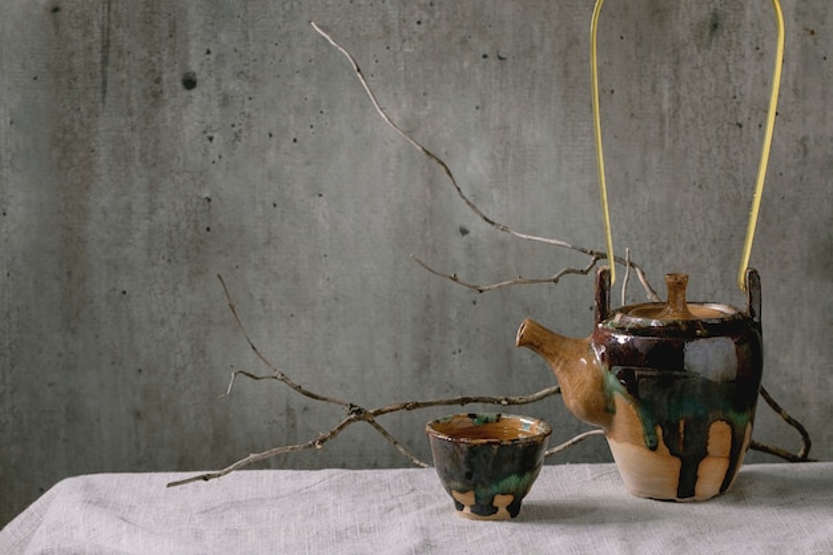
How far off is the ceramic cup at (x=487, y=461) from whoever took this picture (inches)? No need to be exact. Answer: Estimated at 44 in.
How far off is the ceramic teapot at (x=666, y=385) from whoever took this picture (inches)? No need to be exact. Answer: Estimated at 45 in.
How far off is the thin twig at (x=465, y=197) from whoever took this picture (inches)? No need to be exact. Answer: Estimated at 55 in.
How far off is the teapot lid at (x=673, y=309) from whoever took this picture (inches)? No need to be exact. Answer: Estimated at 47 in.
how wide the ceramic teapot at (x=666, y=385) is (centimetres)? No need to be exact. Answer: Somewhere near 18 cm.
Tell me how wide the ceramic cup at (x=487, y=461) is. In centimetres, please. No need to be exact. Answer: 8 cm wide.
